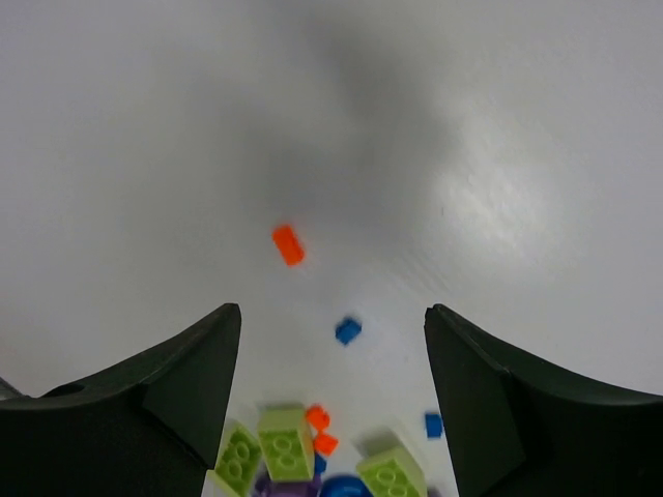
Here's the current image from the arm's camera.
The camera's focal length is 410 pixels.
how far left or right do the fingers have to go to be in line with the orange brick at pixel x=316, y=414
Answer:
left 1.3 cm
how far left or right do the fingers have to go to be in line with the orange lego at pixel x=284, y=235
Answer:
left 3.0 cm
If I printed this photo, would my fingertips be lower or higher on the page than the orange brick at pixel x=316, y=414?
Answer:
higher
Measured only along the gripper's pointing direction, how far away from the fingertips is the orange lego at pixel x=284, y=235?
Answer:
9.2 cm
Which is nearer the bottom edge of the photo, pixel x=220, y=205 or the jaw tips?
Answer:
the jaw tips
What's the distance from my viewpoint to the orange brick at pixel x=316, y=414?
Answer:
29.4 cm
